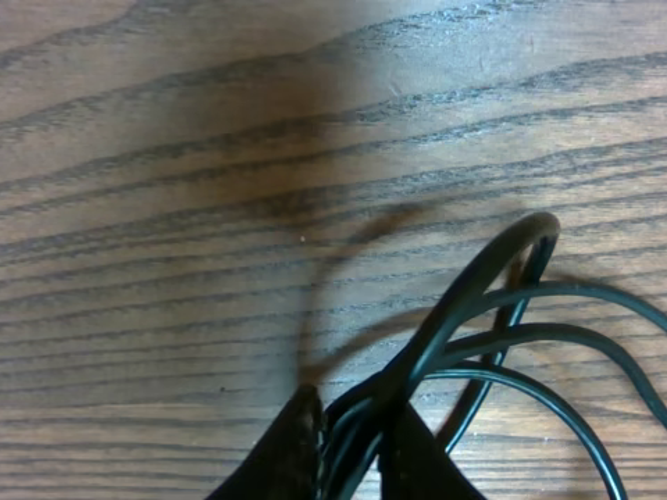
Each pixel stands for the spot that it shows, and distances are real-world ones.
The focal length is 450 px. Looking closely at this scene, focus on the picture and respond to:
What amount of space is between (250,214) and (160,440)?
0.082 meters

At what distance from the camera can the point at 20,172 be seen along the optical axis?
0.390 ft

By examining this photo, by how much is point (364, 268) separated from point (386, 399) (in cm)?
4.5

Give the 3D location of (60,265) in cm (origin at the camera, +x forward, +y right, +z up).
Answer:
(12.7, -7.5, -0.4)

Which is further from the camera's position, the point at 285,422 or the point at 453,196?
the point at 453,196

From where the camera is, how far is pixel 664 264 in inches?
4.87

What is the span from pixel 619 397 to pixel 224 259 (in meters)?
0.130

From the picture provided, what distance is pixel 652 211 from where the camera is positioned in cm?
11.9

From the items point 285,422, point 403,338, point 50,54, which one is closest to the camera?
point 285,422

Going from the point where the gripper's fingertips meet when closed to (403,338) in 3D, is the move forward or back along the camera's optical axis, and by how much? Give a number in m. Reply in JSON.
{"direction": "forward", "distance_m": 0.038}

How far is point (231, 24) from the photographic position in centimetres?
10.6

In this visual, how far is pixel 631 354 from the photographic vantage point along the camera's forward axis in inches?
5.27

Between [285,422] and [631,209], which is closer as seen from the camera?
[285,422]

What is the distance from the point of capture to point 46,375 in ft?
0.456

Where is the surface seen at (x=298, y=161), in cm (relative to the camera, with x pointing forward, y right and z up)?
(11.6, -0.9, 2.3)

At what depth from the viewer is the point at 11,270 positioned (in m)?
0.128

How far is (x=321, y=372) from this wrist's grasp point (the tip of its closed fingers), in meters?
0.043

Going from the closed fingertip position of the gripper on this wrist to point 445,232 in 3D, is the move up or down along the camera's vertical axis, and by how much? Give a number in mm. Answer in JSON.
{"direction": "up", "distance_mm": 39}

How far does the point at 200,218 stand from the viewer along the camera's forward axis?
0.122m

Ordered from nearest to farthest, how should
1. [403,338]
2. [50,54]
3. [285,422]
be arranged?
1. [285,422]
2. [50,54]
3. [403,338]

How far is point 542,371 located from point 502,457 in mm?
35

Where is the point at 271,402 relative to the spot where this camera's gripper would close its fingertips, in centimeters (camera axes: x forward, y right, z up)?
(4.6, -2.3, -1.3)

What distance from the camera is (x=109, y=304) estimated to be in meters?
0.131

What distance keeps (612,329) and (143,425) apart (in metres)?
0.148

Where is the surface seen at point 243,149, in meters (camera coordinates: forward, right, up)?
(0.115, -0.022, 0.025)

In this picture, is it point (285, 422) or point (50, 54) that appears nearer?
point (285, 422)
